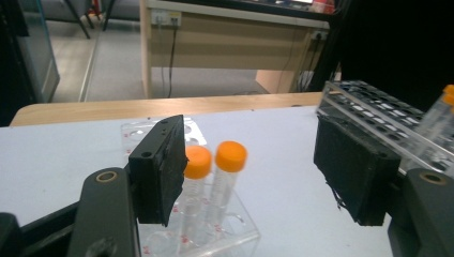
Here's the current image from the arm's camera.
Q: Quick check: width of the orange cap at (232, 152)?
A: 1.9 centimetres.
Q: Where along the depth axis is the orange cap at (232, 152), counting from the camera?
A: 15.4 centimetres.
